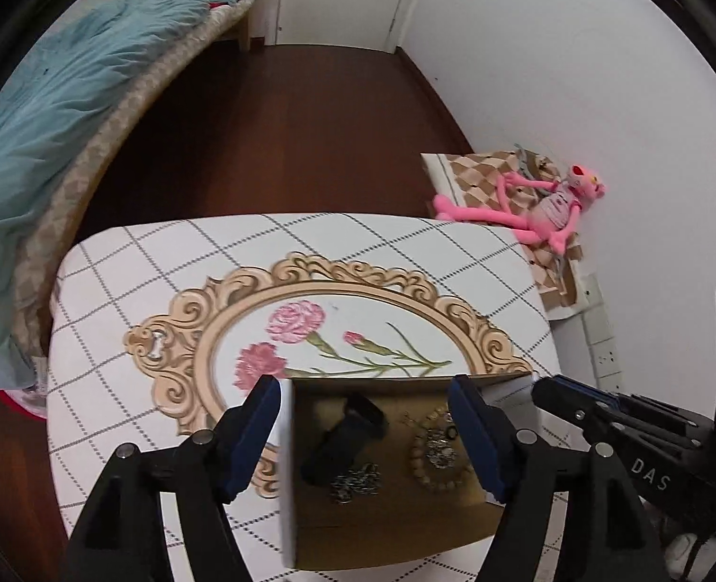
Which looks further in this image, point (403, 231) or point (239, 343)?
point (403, 231)

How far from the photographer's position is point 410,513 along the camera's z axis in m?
0.183

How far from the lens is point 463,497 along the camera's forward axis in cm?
19.4

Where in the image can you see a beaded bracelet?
(436, 453)

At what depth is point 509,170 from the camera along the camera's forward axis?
27.45 inches

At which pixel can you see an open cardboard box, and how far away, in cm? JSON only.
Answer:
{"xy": [384, 539], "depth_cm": 15.0}

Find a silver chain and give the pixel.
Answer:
(356,484)

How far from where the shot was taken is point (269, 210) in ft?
2.667

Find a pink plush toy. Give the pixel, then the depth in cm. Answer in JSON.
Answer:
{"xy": [541, 207], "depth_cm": 60.6}

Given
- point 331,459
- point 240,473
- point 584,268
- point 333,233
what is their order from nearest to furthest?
point 240,473 < point 331,459 < point 333,233 < point 584,268

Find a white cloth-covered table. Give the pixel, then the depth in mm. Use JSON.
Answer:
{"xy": [171, 264], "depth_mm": 236}

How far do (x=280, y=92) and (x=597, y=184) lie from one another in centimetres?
132.0

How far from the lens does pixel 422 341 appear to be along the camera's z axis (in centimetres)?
25.2

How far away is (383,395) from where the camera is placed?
21.8cm

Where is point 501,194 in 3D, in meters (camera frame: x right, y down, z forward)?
(0.380, -0.261, 0.679)

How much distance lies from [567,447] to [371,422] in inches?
9.77

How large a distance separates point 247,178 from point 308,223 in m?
0.715

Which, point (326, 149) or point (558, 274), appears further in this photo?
point (326, 149)

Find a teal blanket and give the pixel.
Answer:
(53,122)

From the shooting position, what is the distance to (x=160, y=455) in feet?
0.206

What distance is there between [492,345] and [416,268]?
0.109 meters

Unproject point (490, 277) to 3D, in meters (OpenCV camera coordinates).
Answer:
(0.146, -0.015, 0.298)

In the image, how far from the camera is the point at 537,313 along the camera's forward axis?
0.292m
